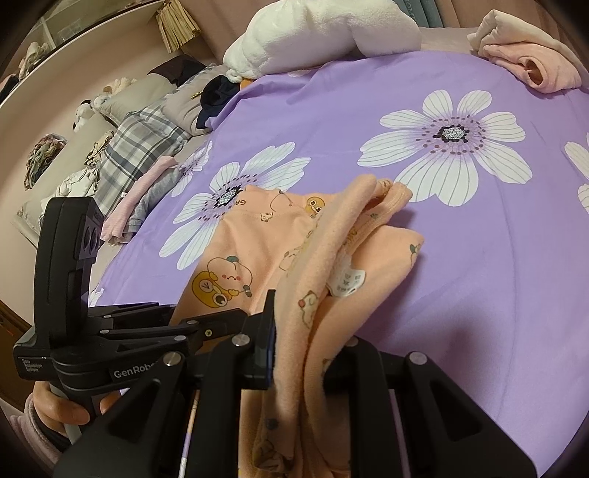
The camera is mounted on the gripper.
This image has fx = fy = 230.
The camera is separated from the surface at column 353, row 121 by 319 millimetres.
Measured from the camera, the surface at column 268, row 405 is 68 millimetres away.
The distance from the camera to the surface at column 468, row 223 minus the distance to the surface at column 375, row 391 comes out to 93 millimetres.
